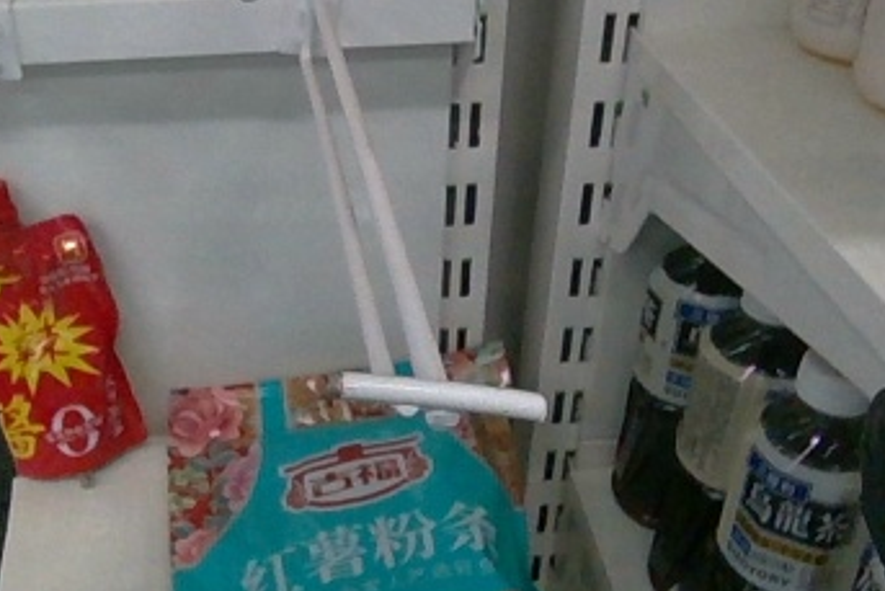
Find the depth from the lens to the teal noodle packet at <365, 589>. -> approx. 18.4 inches
